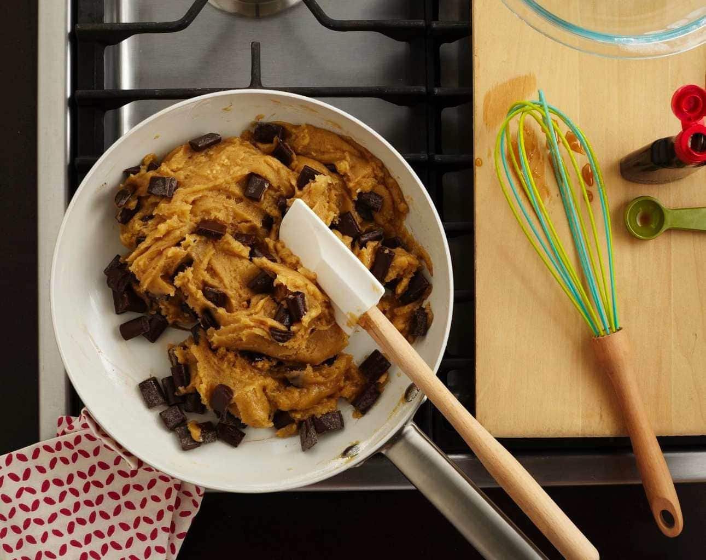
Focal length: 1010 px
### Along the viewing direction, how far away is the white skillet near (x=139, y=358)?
about 65.7 cm

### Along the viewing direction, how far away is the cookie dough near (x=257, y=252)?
about 62.9 cm

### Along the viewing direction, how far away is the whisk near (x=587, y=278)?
about 64.8 cm

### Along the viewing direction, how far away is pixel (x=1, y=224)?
about 71.5 cm

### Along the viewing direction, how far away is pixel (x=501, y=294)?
about 65.3 cm

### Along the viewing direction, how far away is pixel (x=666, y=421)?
about 65.9 cm

